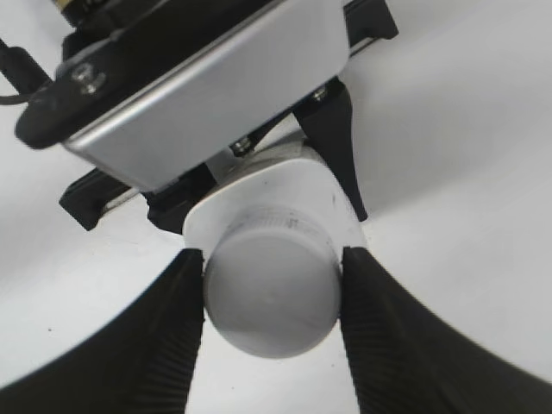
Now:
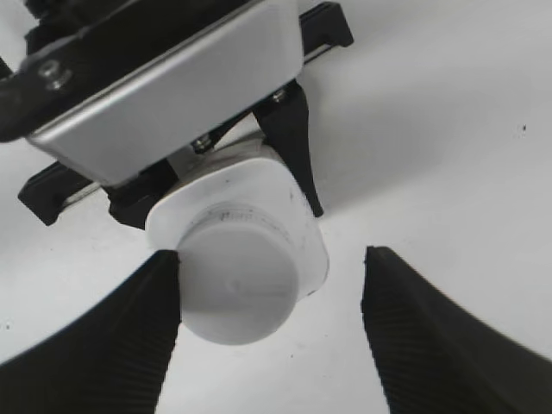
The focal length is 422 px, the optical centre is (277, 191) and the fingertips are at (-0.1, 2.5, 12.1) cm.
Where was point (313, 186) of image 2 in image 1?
[357, 188]
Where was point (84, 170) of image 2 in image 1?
[121, 175]
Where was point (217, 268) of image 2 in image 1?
[254, 277]
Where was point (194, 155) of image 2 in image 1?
[233, 158]
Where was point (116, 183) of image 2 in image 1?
[155, 188]
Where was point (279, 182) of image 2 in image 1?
[320, 184]
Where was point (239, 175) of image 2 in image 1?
[277, 177]
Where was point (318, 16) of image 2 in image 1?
[361, 6]
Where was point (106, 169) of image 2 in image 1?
[143, 174]
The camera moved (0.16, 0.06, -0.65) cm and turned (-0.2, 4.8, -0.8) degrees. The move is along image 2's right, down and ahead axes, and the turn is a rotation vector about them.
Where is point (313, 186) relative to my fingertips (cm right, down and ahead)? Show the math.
Match in image 1: (357, 188)
Lens distortion: small
Corrected for the turn = (357, 188) rotated by (0.2, -4.8, 0.8) degrees = (321, 187)
Shift in x = 321 - 313 = 8 px, too small to triangulate
Depth by eye ≈ 20.3 cm
Right of the camera = (x - centre x) · depth / focal length = (313 - 277) · 20.3 / 422 = 1.7 cm
Down from the camera = (y - centre y) · depth / focal length = (186 - 191) · 20.3 / 422 = -0.2 cm
From the fingertips = (right, down, depth) - fingertips = (1.7, -0.2, 20.3) - (-0.1, 2.5, 12.1) = (1.8, -2.7, 8.2) cm
Is that point where the fingertips would close? no
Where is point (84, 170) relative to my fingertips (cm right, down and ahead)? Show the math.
Match in image 1: (121, 175)
Lens distortion: small
Corrected for the turn = (121, 175) rotated by (0.2, -4.8, 0.8) degrees = (80, 170)
Shift in x = 80 - 84 = -4 px, too small to triangulate
Depth by eye ≈ 10.4 cm
Right of the camera = (x - centre x) · depth / focal length = (84 - 277) · 10.4 / 422 = -4.8 cm
Down from the camera = (y - centre y) · depth / focal length = (170 - 191) · 10.4 / 422 = -0.5 cm
From the fingertips = (right, down, depth) - fingertips = (-4.8, -0.5, 10.4) - (-0.1, 2.5, 12.1) = (-4.7, -3.0, -1.7) cm
Is that point where the fingertips would close? no
